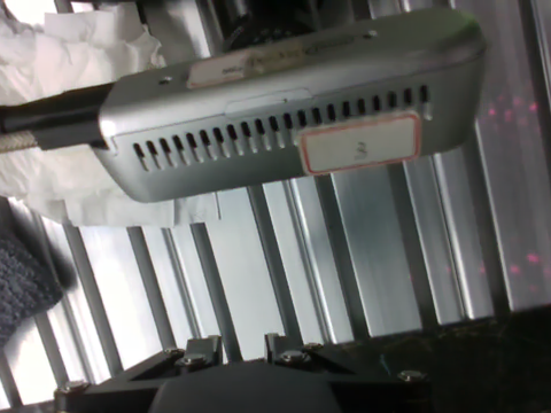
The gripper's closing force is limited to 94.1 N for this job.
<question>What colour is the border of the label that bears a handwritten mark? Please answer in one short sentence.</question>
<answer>The border of the label is red.</answer>
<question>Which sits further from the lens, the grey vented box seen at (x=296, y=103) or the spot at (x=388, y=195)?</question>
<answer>The spot at (x=388, y=195)</answer>
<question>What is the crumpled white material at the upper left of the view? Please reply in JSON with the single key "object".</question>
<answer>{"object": "crumpled tissue or paper towel"}</answer>
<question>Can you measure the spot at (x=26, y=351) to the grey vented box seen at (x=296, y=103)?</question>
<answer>0.317 m</answer>
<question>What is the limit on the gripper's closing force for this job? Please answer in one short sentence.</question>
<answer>The closing force is limited to 94.1 N.</answer>
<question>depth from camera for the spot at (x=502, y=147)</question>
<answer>0.283 m</answer>
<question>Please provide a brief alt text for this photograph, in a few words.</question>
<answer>Grey slotted device above a ridged metal surface</answer>
